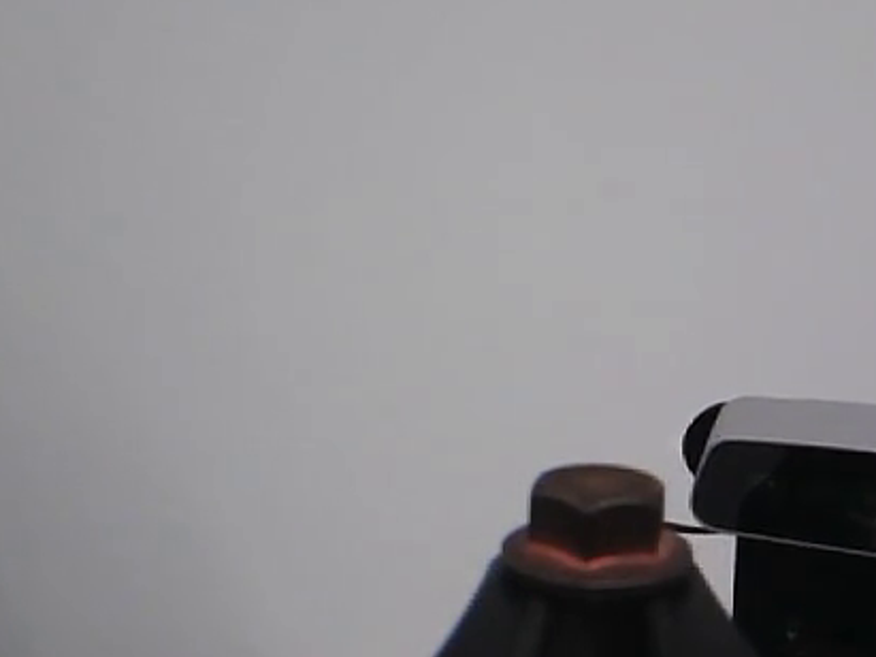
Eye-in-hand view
Query: open gripper how much for the rusty bolt near x=593, y=517?
Result: Approx. 1.4 centimeters
Query: Depth estimate for the rusty bolt near x=593, y=517, please.
Result: Approx. 10.6 centimeters
